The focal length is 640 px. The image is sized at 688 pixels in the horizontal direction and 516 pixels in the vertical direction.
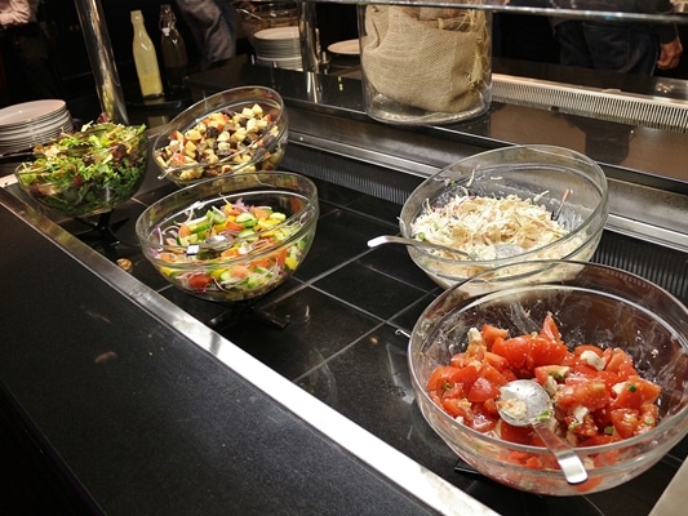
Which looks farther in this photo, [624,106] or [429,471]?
[624,106]

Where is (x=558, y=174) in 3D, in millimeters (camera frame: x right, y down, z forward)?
(356, -138, 1076)

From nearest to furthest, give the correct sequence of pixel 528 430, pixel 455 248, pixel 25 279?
pixel 528 430 → pixel 455 248 → pixel 25 279

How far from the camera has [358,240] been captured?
1249 millimetres

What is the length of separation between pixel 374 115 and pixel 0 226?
0.83 m

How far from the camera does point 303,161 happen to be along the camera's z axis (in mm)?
1543

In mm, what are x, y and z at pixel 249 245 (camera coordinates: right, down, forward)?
(-146, -19, 1000)

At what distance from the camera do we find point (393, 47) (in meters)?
1.20

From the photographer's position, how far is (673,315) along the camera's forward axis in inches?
29.2

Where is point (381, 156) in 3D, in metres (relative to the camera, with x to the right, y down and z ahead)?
(0.08, -0.22, 1.38)

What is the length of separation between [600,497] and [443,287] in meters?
0.38

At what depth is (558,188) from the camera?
3.57 ft

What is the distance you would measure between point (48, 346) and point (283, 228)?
0.40m

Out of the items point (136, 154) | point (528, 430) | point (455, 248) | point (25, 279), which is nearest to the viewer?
point (528, 430)

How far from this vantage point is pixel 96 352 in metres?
0.93

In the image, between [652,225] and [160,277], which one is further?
[160,277]

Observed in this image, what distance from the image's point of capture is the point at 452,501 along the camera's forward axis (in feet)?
2.10

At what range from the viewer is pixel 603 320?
82cm

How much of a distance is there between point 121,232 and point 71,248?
162mm

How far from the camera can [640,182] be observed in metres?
0.98

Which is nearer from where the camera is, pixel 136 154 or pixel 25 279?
pixel 25 279

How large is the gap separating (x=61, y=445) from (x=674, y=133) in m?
1.05

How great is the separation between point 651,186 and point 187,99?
1417mm
